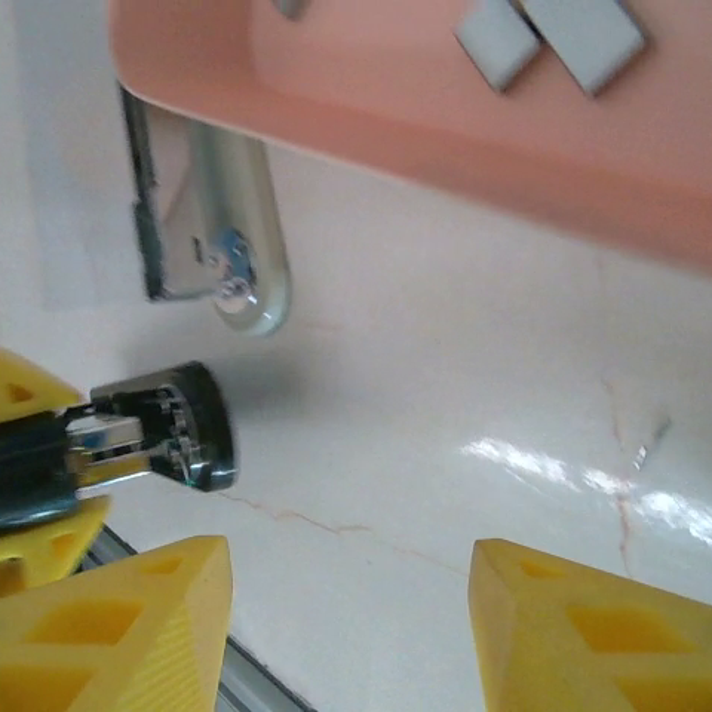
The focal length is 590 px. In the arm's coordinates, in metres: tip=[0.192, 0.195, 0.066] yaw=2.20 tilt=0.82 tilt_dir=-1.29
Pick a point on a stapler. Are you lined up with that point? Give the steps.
Stapler: at (254, 223)
Spot straight below the gripper: (529, 465)
Offset right in the picture ≈ -0.094 m
Offset up in the picture ≈ 0.055 m
Picture right, in the arm's axes = (cos(yaw), sin(yaw)) = (cos(2.20), sin(2.20)) = (-0.589, 0.808)
Picture up, in the arm's axes = (-sin(yaw), cos(yaw)) = (-0.808, -0.589)
Move = offset right × picture right + offset up × picture up = -0.094 × (-0.589, 0.808) + 0.055 × (-0.808, -0.589) = (0.011, -0.108) m
Goal = tip + move = (0.192, 0.195) + (0.011, -0.108) = (0.203, 0.087) m
Distance to move = √(0.011² + (-0.108)²) = 0.109 m
Lined up (within 0.02 m)? 0.109 ≥ 0.02, so no
